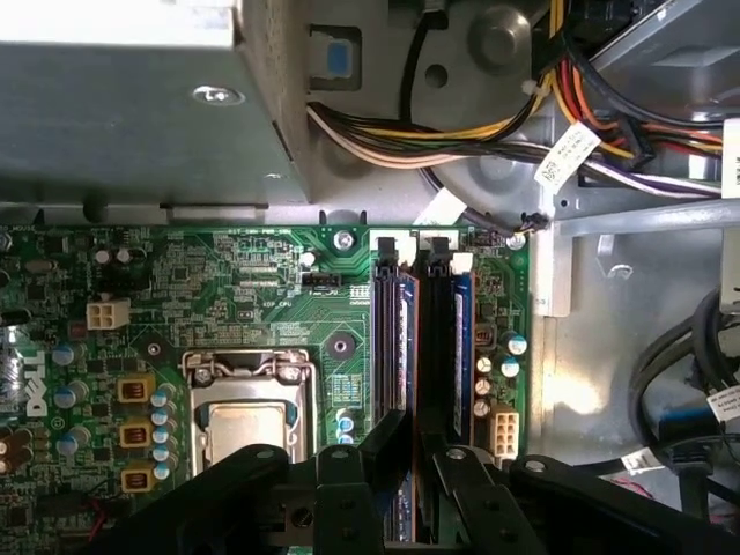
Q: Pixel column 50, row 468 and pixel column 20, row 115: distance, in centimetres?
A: 17.5 centimetres
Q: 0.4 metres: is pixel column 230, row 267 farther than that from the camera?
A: No
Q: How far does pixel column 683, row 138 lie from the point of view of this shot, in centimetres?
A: 19.7 centimetres
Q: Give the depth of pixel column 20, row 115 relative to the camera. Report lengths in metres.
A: 0.064 metres
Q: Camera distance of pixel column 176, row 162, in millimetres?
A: 99 millimetres
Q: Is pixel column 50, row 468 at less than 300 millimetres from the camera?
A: Yes
